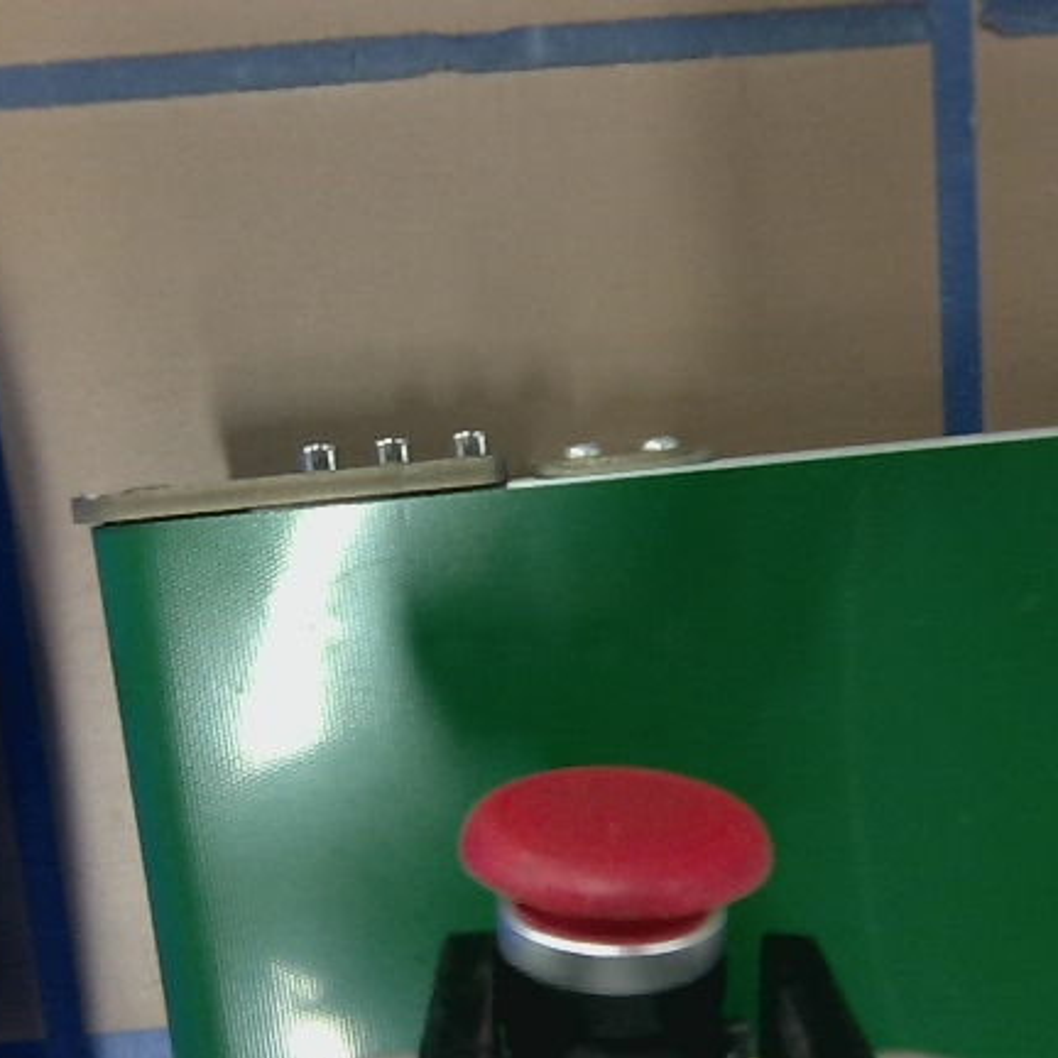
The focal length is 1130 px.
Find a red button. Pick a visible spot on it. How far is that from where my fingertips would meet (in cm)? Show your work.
Where the fingertips would meet: pixel (645, 998), depth ≈ 16.0 cm
Red button: pixel (608, 855), depth ≈ 14.5 cm
Forward = object depth - fingertip depth = 14.5 - 16.0 = -1.5 cm
Right of the fingertips ≈ -0.6 cm
Down from the fingertips ≈ -2.4 cm
Straight-line distance = √(forward² + right² + down²) = √((-1.5)² + (-0.6)² + (-2.4)²) = 2.9 cm
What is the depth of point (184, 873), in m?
0.213
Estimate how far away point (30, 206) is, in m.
0.259
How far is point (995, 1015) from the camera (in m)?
0.220
